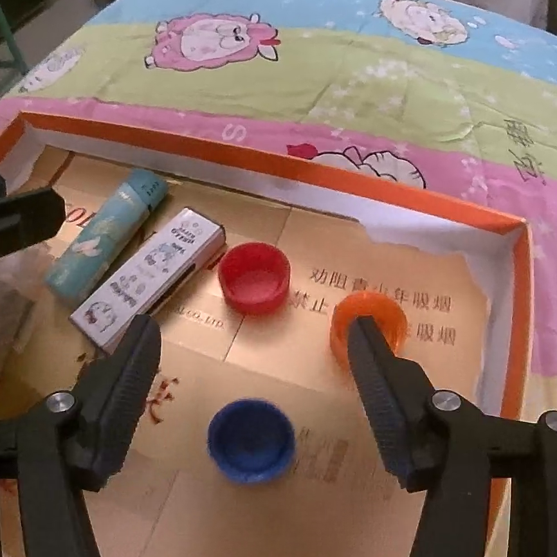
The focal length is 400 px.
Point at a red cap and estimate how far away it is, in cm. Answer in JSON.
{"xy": [253, 271], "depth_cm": 17.2}
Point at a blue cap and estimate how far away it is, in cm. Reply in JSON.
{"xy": [251, 439], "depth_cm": 12.3}
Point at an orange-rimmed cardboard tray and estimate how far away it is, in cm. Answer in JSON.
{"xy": [264, 157], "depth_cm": 18.2}
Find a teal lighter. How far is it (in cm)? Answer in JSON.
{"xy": [106, 243], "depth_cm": 17.9}
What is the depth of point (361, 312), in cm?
15.0
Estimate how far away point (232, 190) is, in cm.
20.8
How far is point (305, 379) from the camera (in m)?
0.146
